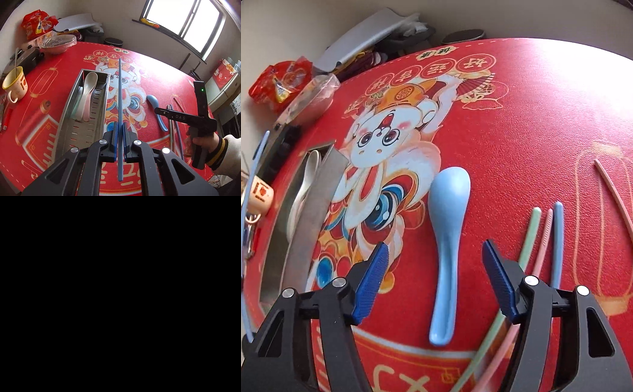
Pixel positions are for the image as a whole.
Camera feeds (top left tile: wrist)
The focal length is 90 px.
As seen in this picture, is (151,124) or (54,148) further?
(151,124)

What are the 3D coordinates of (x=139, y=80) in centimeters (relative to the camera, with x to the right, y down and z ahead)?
(8.1, -8.4, 37.1)

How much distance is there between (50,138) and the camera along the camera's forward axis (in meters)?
0.164

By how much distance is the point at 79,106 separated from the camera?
20.8cm

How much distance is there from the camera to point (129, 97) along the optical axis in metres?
0.301

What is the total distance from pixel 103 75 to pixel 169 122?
270mm

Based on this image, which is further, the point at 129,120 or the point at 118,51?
the point at 118,51

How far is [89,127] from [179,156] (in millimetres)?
289

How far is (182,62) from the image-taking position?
1220 millimetres

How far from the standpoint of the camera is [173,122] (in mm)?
287

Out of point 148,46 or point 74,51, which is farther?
point 148,46

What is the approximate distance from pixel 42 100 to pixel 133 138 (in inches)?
10.98

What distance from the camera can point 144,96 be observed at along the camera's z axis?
1.052 feet

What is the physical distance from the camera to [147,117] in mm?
273

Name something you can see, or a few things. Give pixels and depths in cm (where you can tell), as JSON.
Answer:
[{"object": "blue chopstick", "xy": [120, 96]}, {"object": "yellow-rimmed mug", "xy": [15, 84]}, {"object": "red lighter", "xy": [7, 118]}, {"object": "covered bowl", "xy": [58, 44], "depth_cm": 30.1}, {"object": "steel utensil tray", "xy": [99, 105], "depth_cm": 25.4}, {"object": "dark box", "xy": [28, 58]}]

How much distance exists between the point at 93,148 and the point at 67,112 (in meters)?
0.152

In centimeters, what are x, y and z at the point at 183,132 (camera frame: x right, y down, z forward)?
(24.0, 12.1, 27.1)

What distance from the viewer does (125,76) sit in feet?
1.193
